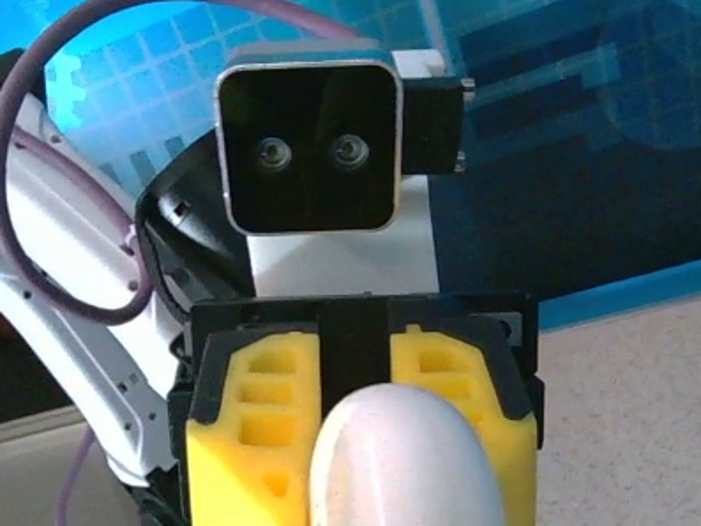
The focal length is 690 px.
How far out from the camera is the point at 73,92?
71.4cm

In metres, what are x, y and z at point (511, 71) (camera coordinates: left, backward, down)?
(-0.152, -0.686, -0.181)

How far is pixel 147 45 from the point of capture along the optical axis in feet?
2.26

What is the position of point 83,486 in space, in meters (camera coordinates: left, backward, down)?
(0.301, -0.744, 0.252)

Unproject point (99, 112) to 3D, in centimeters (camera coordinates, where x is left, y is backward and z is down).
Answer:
(26.1, -72.1, -15.7)

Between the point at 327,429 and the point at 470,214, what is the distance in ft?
2.19

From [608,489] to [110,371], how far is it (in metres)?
0.38

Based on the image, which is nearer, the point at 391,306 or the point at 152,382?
the point at 391,306

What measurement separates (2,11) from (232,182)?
2.118ft

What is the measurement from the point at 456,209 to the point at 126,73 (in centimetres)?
36.7

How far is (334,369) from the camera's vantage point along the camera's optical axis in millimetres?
167

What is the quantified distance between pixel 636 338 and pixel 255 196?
0.59 metres

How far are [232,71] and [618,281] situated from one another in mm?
705

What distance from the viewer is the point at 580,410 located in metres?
0.60

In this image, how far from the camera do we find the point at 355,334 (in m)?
0.17

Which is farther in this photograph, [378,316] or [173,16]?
[173,16]

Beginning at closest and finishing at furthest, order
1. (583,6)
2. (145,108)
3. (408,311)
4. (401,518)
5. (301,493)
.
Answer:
1. (401,518)
2. (301,493)
3. (408,311)
4. (583,6)
5. (145,108)

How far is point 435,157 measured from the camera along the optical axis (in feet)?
0.58

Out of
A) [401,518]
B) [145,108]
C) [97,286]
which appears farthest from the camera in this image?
[145,108]

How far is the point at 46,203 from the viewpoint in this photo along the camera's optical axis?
0.34 m

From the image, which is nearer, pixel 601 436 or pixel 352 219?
pixel 352 219

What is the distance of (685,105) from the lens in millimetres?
694

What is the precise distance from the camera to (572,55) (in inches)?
26.68
